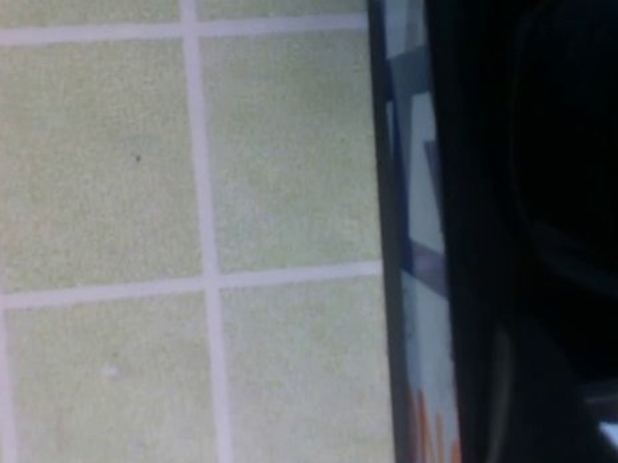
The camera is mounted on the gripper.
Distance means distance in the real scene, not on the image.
distance from the point at (260, 76) to the point at (192, 24)?
=> Approx. 15 millimetres
distance from the point at (313, 121) to the point at (149, 260)?
=> Approx. 41 millimetres
distance from the point at (139, 9) to the point at (325, 45)?
=> Approx. 35 millimetres
Please report the distance between the lens and the point at (413, 333).
=> Approx. 147 millimetres
In this picture, how far from the camera is the point at (149, 260)?
=> Approx. 153 millimetres
